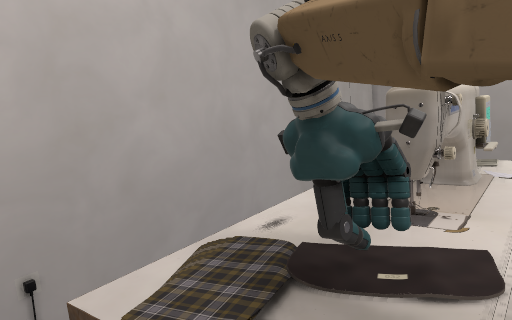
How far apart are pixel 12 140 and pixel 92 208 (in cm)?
39.2

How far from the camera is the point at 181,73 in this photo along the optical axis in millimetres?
1891

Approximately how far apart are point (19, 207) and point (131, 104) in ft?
1.98

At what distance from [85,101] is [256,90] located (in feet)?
3.63

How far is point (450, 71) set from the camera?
203mm

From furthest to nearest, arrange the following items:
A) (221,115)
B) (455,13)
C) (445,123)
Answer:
(221,115) > (445,123) > (455,13)

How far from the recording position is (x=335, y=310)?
455 millimetres

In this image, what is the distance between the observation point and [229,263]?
0.59 metres

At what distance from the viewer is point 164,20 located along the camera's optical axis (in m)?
1.80

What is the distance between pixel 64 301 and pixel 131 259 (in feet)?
1.01

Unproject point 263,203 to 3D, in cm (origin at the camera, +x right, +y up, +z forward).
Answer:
(4.8, -27.9, 243.7)

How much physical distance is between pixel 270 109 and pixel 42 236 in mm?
1522

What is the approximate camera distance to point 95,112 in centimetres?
154.4

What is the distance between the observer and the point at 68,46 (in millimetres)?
1455

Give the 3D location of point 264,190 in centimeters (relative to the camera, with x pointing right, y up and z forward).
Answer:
(5.5, -19.6, 244.3)

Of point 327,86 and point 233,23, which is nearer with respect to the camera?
point 327,86

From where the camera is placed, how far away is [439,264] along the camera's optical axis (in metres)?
0.52

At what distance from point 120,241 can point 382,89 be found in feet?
9.76

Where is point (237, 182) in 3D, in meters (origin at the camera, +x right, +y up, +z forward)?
(-0.109, -0.132, 2.236)

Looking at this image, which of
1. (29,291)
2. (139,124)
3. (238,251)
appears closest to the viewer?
(238,251)

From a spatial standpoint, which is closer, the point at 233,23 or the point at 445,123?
the point at 445,123

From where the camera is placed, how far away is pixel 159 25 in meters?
1.78

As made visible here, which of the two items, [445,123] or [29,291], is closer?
[445,123]
